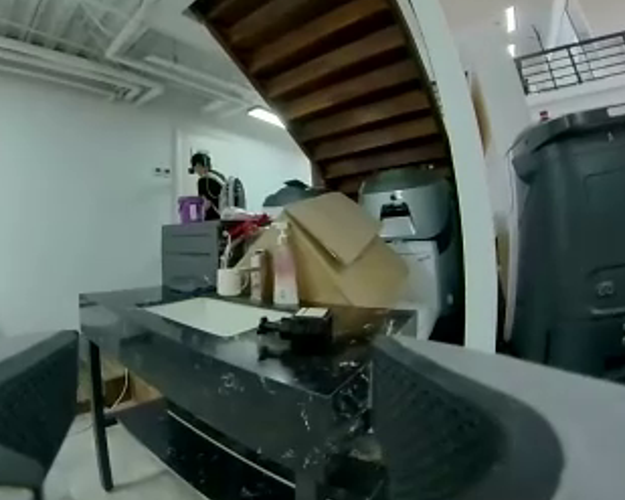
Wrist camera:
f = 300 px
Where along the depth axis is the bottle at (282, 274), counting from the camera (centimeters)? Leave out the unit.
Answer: 97.5
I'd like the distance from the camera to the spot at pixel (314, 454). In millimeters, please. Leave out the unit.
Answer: 441
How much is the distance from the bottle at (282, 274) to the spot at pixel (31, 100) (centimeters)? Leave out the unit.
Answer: 265.0
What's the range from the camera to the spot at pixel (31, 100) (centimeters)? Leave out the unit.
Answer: 164.6
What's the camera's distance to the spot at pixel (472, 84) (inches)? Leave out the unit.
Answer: 76.7
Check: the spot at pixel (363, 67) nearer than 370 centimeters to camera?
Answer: yes
